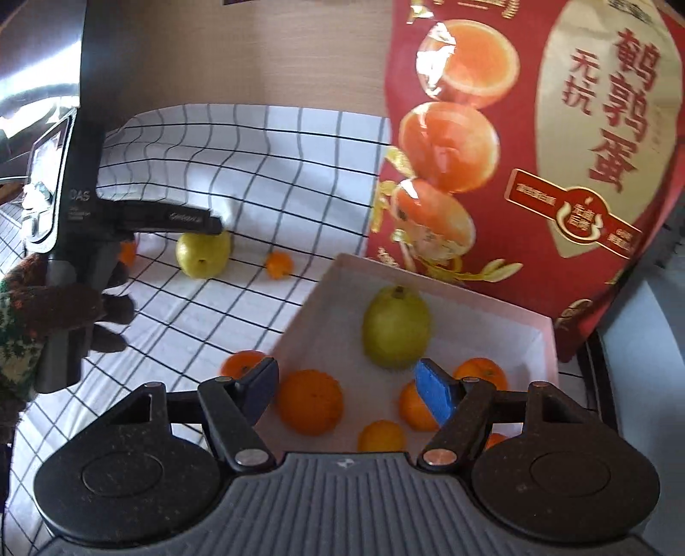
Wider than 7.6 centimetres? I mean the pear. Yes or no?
No.

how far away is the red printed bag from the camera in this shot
17.7 centimetres.

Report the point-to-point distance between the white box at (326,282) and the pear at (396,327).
6.6 centimetres.

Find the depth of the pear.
23.4 centimetres.

